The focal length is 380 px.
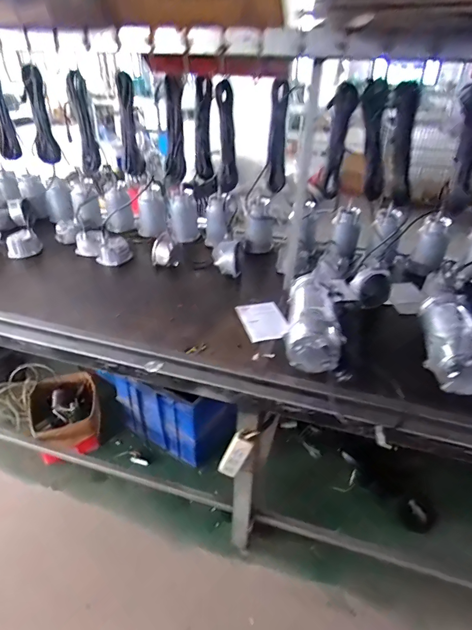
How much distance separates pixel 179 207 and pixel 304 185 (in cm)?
59.2

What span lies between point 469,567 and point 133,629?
45.24 inches

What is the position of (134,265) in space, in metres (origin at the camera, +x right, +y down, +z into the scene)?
(-0.457, -0.223, 1.719)

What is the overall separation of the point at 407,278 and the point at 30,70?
173.5 centimetres

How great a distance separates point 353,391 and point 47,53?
65.53 inches

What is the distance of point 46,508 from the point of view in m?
1.40

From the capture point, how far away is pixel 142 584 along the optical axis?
1.15m

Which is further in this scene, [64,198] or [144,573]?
[64,198]

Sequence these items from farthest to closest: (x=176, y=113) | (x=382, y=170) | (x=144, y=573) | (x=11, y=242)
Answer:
(x=11, y=242)
(x=176, y=113)
(x=382, y=170)
(x=144, y=573)

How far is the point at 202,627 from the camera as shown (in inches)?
43.61

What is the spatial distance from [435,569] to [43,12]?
2.02 metres

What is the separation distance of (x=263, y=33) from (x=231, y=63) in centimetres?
12.4

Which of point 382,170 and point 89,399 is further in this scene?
point 89,399

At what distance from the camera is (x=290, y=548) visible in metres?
1.43

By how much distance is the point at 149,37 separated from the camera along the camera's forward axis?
3.383 ft

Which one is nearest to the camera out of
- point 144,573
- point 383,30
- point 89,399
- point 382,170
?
point 383,30

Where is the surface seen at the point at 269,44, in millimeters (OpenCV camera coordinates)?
(83, -671, 946)

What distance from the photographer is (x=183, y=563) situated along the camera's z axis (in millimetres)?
1215

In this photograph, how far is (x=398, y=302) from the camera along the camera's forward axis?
143.9cm

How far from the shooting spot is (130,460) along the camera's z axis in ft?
5.80

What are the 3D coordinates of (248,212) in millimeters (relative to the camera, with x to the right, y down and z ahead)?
(56, -440, 1639)

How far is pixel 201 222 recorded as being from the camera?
1891 millimetres

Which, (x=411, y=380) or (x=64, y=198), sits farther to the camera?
(x=64, y=198)
